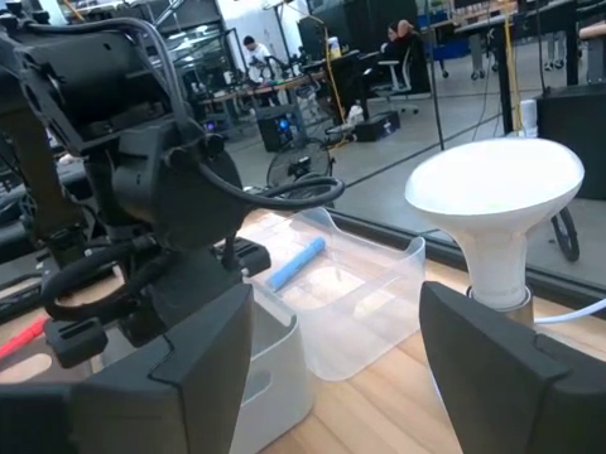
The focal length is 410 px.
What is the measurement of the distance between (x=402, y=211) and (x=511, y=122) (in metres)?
1.241

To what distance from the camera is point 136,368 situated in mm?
62

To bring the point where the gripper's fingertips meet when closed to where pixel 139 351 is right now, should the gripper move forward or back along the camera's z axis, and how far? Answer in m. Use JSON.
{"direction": "back", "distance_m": 0.043}

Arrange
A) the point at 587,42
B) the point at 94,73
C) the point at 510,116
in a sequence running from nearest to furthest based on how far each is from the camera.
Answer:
the point at 94,73 < the point at 587,42 < the point at 510,116

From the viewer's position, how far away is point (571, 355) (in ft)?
0.219

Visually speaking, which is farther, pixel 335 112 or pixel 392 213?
pixel 335 112

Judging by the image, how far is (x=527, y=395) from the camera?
0.212ft

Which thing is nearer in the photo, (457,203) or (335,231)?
(457,203)

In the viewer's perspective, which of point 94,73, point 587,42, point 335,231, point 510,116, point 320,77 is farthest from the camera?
point 320,77

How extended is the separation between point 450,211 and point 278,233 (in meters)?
0.453

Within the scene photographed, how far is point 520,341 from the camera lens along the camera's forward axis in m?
0.072

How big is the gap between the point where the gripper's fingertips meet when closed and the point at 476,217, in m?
0.138

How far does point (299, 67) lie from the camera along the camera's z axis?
4173mm

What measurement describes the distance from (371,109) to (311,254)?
4.308 metres

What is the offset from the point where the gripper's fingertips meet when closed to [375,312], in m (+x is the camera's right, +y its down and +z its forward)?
(0.050, 0.052, 0.233)

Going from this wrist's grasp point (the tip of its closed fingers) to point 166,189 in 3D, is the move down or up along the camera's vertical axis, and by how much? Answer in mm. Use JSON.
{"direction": "up", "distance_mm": 41}

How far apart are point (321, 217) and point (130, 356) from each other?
522mm

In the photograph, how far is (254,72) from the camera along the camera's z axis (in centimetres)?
434.2

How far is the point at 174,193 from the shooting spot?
240 millimetres

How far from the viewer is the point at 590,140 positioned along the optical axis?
1.973m

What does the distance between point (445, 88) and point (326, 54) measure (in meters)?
1.583

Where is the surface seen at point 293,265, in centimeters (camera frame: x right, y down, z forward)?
(-1.2, 5.0, 53.4)

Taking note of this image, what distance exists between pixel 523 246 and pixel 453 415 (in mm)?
188

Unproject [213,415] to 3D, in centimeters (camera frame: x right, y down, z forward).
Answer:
(-1.6, 3.3, 7.2)

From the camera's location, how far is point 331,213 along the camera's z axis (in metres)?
0.667

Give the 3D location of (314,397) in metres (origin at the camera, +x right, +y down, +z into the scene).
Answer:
(0.010, 0.140, 0.333)

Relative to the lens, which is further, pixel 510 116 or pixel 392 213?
pixel 510 116
